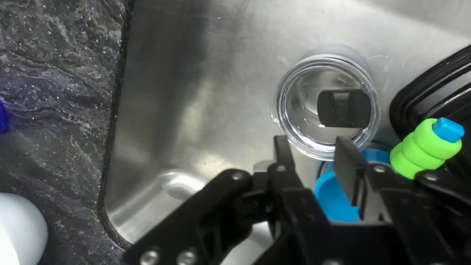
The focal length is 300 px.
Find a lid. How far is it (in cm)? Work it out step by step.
Pixel: (326, 107)
Edges: (298, 62), (361, 147)
Apparent span = √((361 - 298)² + (147 - 62)²) = 106 px
Physical span ≈ 8.9 cm
Depth = focal length × physical span / apparent span = 300 × 8.9 / 106 = 25.2 cm
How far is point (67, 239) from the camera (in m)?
0.37
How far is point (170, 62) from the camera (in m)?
0.35
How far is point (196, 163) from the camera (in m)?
0.44
